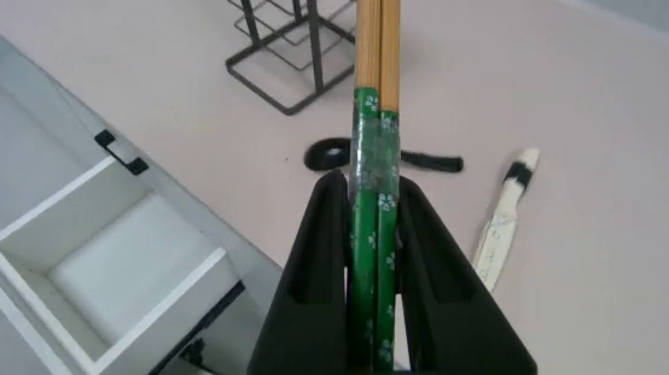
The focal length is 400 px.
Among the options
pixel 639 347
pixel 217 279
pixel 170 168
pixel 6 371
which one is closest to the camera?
pixel 639 347

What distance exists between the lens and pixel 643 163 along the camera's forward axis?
1.394 ft

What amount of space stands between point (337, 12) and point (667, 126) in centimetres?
43.8

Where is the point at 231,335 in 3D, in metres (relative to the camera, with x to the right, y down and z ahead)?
(-0.266, 0.382, 0.987)

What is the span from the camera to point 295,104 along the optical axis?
17.73 inches

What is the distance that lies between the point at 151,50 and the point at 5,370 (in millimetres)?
1047

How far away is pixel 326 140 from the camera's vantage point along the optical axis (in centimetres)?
40.5

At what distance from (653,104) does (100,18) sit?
0.733 m

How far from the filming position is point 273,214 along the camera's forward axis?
0.379m

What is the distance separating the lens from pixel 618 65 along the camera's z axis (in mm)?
512

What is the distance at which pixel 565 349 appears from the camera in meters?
0.316

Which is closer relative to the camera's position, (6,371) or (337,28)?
(337,28)

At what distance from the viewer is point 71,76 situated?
1.562 feet

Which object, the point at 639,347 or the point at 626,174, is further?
the point at 626,174

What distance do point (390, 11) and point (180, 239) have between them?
777 mm

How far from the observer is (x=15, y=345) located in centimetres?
104.3

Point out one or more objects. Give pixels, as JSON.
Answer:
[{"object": "chopsticks", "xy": [377, 122]}]

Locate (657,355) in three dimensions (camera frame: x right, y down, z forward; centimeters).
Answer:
(27.1, 14.1, 31.6)
